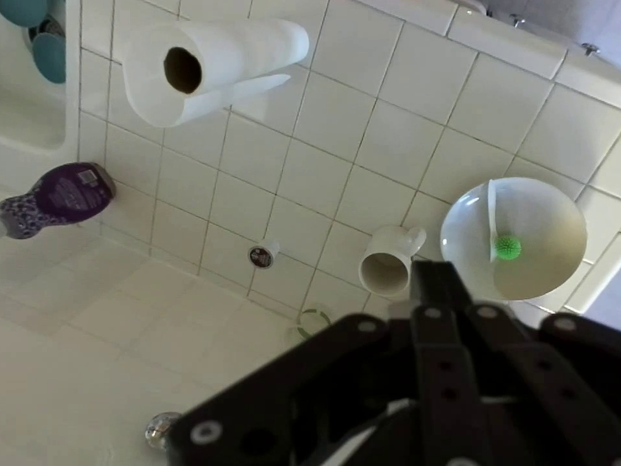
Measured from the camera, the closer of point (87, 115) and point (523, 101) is point (523, 101).
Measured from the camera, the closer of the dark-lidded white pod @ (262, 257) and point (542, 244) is point (542, 244).
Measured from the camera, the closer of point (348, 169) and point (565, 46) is point (565, 46).
